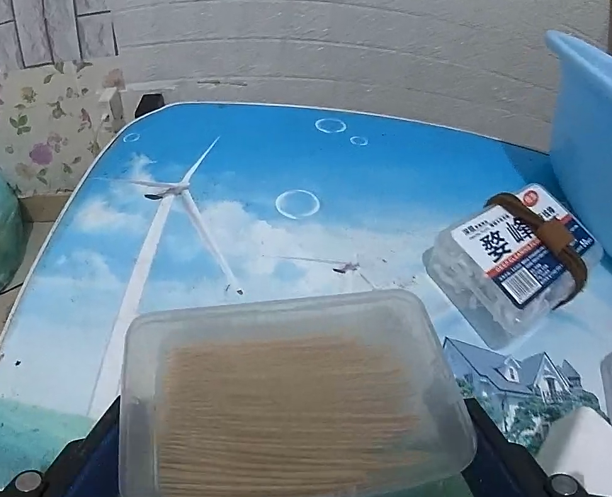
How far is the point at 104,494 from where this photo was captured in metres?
0.072

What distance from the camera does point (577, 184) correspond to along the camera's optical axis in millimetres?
194

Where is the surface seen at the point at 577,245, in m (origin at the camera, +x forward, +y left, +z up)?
(0.145, -0.124, 0.005)

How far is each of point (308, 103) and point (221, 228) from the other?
0.588 m

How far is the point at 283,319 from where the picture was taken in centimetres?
12.5

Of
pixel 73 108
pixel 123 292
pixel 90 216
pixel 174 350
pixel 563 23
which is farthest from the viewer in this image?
pixel 73 108

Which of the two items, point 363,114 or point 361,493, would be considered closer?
point 361,493

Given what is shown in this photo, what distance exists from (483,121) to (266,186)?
2.237 feet

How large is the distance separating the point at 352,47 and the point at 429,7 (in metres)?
0.155

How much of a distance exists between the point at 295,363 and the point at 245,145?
14.7 centimetres

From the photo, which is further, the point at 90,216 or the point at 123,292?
the point at 90,216

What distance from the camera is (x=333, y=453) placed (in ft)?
0.302

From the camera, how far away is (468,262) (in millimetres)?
142

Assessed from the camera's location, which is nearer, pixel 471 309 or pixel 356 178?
pixel 471 309

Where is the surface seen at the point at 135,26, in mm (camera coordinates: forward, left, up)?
(551, 291, 401)

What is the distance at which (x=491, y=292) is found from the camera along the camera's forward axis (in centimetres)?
13.4

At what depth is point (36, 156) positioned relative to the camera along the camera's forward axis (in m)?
0.737

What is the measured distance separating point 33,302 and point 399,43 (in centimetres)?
66.2

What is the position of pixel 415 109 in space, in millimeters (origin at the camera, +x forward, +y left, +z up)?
(700, -213, 274)

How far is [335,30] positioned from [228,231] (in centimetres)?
55.8

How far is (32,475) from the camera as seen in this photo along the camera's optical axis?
0.192 feet

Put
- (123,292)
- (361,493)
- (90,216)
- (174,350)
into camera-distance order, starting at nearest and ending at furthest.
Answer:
(361,493) → (174,350) → (123,292) → (90,216)

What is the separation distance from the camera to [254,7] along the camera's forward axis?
1.801 ft
